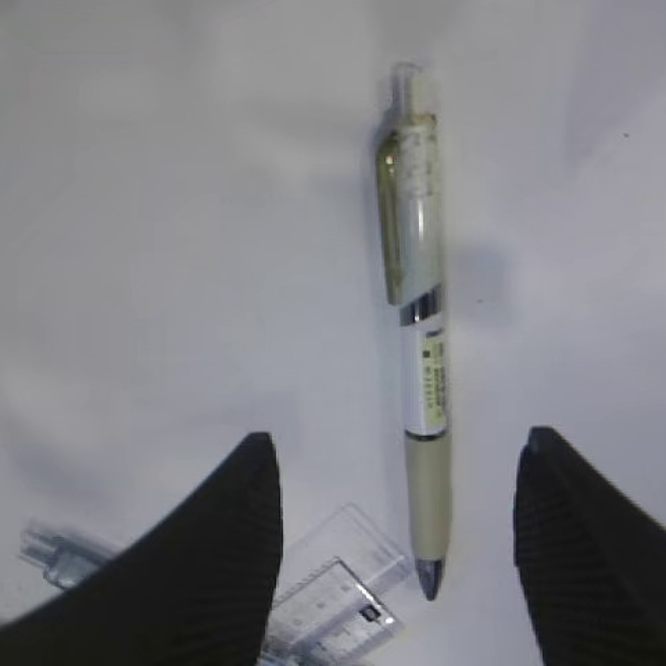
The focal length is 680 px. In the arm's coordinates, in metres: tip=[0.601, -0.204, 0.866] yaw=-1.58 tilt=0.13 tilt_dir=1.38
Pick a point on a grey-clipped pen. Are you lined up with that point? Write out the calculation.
Grey-clipped pen: pixel (407, 163)
Going straight down, the gripper lands at: (418, 315)
Error right in the picture ≈ -0.004 m
Error up in the picture ≈ 0.038 m
Picture right, in the arm's axes = (cos(yaw), sin(yaw)) = (cos(-1.58), sin(-1.58)) = (-0.009, -1.000)
Picture up, in the arm's axes = (-sin(yaw), cos(yaw)) = (1.000, -0.009)
Move = error right × picture right + error up × picture up = -0.004 × (-0.009, -1.000) + 0.038 × (1.000, -0.009) = (0.038, 0.004) m
Goal = tip + move = (0.601, -0.204) + (0.038, 0.004) = (0.639, -0.200) m
Distance to move = √(0.038² + 0.004²) = 0.038 m
Lined up (within 0.02 m)? 0.038 ≥ 0.02, so no
